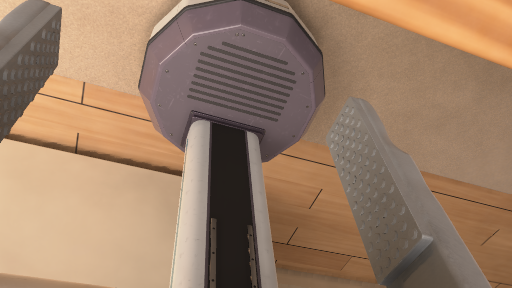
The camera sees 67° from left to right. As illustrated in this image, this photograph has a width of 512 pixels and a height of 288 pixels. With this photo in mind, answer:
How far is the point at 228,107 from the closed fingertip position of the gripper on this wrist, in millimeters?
955

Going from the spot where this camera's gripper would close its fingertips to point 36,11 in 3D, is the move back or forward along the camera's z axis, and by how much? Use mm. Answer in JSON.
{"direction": "back", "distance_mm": 30}

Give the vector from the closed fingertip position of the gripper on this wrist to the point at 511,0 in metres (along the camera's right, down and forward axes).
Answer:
(0.320, -0.148, 0.317)

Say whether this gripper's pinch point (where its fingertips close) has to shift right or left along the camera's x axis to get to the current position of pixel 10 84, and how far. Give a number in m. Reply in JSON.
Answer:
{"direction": "left", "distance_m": 0.045}

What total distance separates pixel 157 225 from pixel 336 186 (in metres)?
0.786

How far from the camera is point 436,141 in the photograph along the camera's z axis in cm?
153.0

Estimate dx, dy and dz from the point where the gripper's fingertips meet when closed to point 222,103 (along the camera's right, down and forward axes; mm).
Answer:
(-78, -91, 942)

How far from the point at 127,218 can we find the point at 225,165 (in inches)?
19.16

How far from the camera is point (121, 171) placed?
1409mm

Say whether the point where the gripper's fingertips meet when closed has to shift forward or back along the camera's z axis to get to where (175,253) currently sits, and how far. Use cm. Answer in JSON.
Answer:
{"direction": "forward", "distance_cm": 63.0}

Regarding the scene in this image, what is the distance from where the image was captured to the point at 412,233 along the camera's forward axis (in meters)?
0.099

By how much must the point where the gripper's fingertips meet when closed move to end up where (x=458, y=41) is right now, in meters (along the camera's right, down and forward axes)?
(0.272, -0.106, 0.345)

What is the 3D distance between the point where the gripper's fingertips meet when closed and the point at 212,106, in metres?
0.955

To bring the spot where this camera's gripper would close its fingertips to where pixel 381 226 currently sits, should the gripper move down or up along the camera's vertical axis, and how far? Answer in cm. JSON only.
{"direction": "down", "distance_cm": 4.7}

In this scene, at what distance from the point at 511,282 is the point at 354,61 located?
186.6 centimetres

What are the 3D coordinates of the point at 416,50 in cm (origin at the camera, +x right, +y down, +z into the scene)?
(53.2, -31.0, 128.2)

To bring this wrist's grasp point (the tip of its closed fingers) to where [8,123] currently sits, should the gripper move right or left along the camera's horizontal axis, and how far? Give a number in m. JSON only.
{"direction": "left", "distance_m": 0.049}

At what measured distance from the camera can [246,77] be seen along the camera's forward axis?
1042 mm

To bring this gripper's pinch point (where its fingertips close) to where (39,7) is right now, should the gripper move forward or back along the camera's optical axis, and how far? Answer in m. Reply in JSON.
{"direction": "back", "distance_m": 0.027}

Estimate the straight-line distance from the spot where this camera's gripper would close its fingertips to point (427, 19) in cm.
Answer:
41.3
